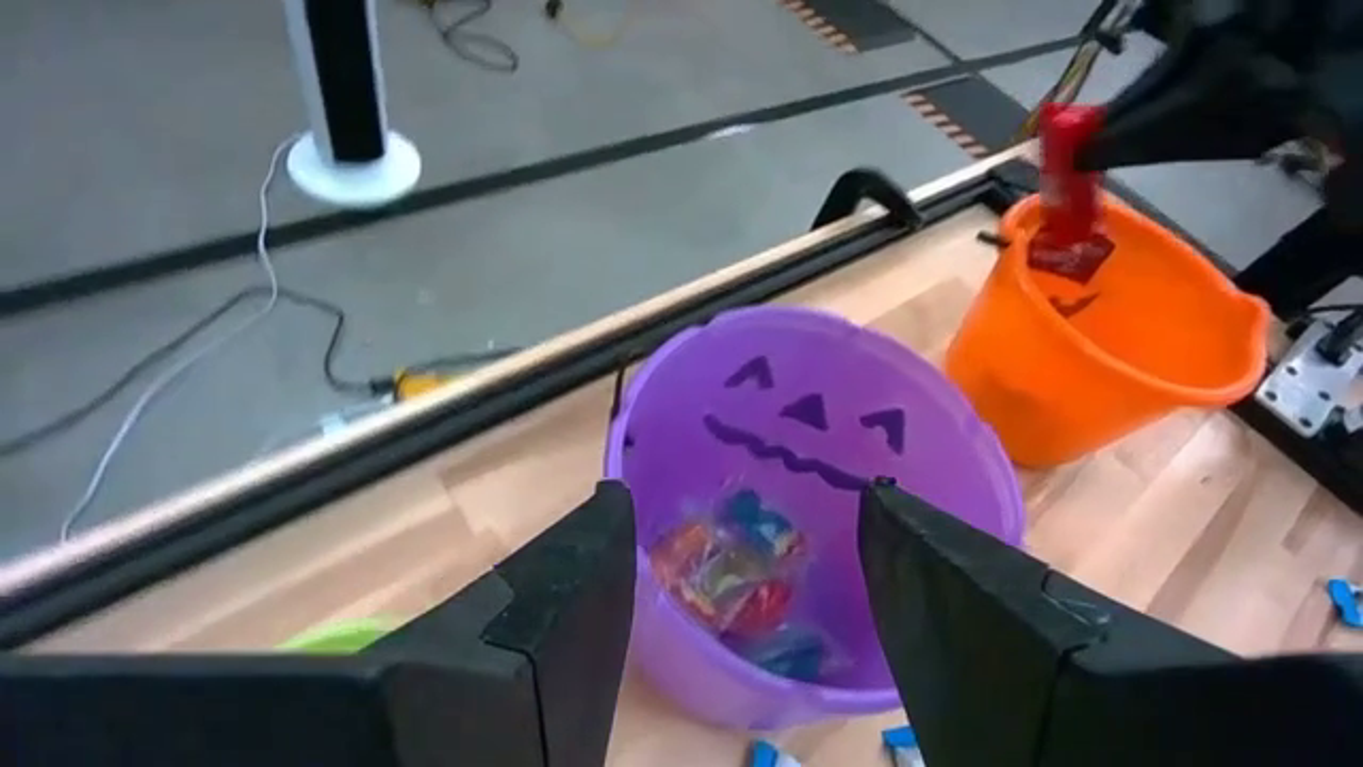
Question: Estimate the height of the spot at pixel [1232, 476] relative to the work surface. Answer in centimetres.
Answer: 0.0

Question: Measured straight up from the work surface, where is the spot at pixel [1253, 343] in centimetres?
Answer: 13.3

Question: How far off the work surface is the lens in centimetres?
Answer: 35.9

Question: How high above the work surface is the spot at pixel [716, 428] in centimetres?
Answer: 5.0

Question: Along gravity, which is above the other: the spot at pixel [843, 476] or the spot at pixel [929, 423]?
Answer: spot at pixel [929, 423]

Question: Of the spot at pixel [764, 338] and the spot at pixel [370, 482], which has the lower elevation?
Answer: spot at pixel [370, 482]

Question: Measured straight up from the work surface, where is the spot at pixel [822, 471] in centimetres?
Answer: 4.1

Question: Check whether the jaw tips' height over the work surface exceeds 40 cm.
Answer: no

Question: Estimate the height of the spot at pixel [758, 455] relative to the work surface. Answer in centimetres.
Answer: 3.1

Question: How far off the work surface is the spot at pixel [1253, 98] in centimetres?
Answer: 25.3

